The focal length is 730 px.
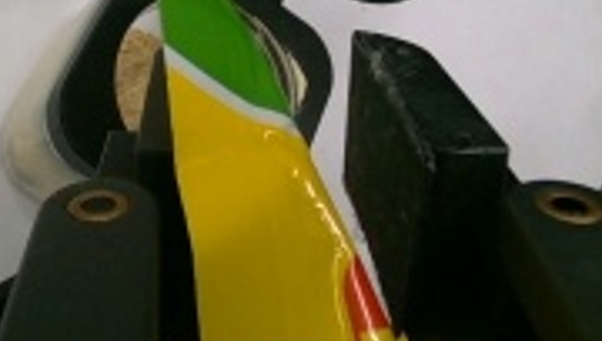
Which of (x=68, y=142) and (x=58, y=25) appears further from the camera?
(x=58, y=25)

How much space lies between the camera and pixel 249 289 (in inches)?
3.17

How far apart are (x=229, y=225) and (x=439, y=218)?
2.3cm

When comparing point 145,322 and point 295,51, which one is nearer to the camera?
point 145,322

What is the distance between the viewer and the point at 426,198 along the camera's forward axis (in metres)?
0.08

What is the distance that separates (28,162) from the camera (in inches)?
8.85

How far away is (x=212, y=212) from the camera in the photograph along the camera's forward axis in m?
0.08

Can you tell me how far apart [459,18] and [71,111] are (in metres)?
0.25

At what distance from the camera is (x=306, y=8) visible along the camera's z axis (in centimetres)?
32.8

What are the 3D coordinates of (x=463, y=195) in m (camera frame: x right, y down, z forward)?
(0.017, 0.003, 0.083)

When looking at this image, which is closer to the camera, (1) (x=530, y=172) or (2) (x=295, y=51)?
(2) (x=295, y=51)

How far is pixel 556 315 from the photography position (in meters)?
0.07

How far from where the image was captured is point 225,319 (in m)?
0.08

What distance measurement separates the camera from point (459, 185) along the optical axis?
3.25 inches

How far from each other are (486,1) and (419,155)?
33.2 centimetres

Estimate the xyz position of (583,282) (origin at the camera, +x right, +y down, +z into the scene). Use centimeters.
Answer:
(2.5, 1.0, 6.9)
